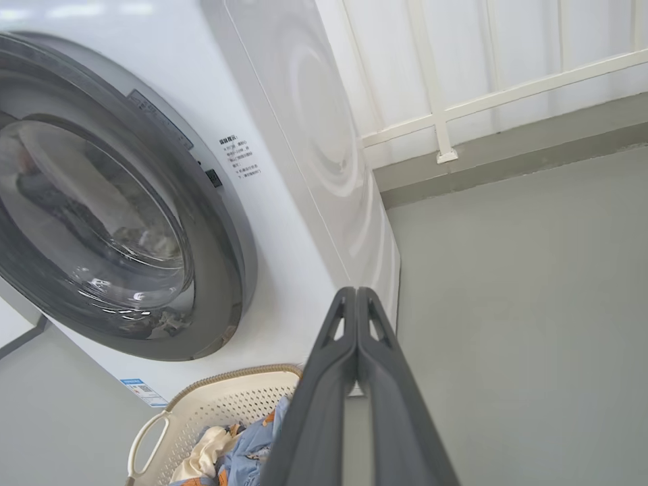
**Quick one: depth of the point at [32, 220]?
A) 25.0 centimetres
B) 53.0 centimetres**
B

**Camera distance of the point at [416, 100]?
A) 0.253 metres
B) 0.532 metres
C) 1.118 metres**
C

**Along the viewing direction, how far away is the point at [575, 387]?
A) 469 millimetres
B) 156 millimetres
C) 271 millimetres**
A

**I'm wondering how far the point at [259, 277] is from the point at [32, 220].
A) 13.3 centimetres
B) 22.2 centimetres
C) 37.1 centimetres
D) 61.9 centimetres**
C

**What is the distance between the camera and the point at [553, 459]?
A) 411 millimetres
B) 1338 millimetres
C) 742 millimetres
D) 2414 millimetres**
A

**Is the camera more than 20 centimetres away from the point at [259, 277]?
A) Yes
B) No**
A

